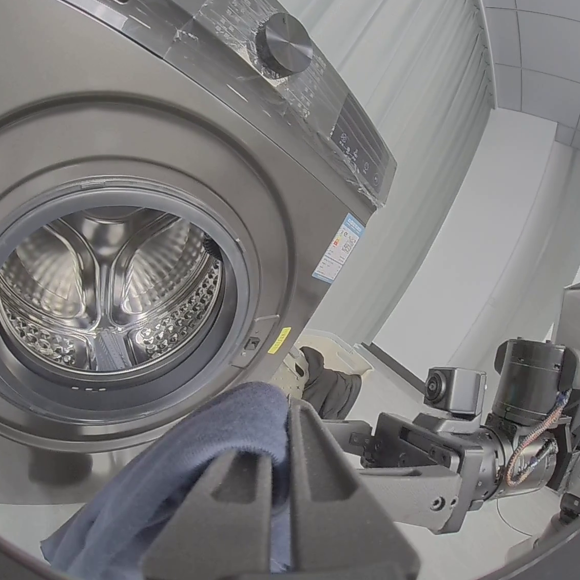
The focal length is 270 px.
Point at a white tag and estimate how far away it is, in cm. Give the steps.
Pixel: (334, 256)
Endpoints: (321, 279), (357, 221)
Apparent span = sqrt((357 - 321)**2 + (279 - 221)**2) = 68 px
Real span ~ 11.2 cm
Distance from the camera = focal length * real span / apparent span = 270 * 11.2 / 68 = 44.5 cm
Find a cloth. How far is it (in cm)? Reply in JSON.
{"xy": [331, 390], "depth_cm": 69.6}
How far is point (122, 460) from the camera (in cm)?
34.8
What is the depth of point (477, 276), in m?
1.98
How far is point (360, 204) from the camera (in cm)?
40.2
